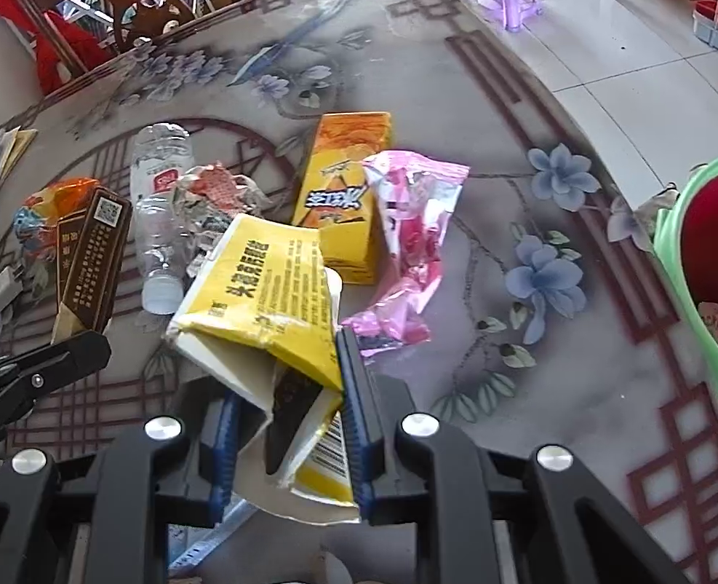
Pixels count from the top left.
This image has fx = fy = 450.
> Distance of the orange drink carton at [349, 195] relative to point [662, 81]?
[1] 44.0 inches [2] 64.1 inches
[2] 64.1 inches
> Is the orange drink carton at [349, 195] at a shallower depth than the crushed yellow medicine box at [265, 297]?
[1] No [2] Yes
[1] No
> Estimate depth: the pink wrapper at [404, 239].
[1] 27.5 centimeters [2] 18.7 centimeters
[1] 27.5 centimeters
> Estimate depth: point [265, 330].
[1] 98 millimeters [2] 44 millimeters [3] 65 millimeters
[1] 98 millimeters
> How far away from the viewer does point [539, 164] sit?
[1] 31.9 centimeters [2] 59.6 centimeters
[1] 31.9 centimeters
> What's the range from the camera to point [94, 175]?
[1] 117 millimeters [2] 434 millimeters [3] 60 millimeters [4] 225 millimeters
[2] 434 millimeters
